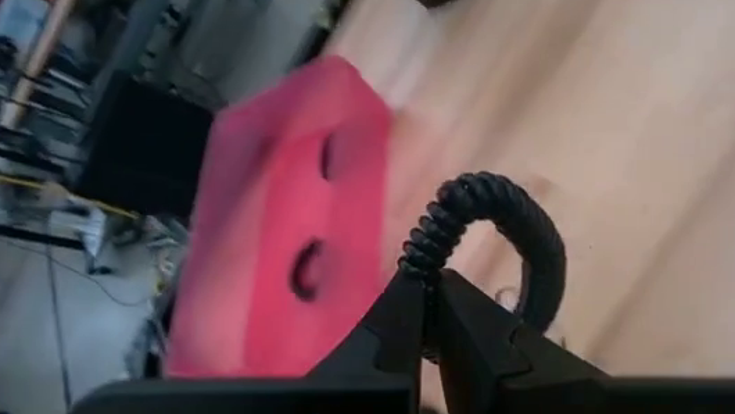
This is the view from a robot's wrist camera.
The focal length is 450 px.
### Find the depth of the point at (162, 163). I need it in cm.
227.6 cm

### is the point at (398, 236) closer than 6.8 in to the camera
no

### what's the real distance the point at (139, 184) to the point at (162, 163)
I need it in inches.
5.9 in

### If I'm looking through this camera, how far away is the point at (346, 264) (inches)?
12.3 in

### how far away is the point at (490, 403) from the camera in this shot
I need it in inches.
2.4 in

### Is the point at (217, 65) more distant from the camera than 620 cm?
no

